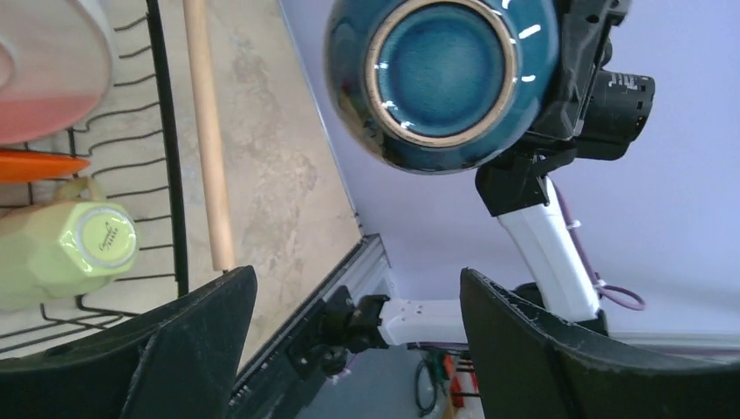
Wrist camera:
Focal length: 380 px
**Question:** Seen from the camera, does reaching the pale wood handle from its right put the hand between the yellow-green mug and the pale wood handle?
**Answer:** no

**Question:** Turn the picture a full 360 degrees. Is the yellow-green mug now to the right or left of the pale wood handle?
**Answer:** left

**Question:** If you slide a sheet of paper down over the printed photo from its top edge, which of the pale wood handle or the yellow-green mug gets hidden first?
**Answer:** the pale wood handle

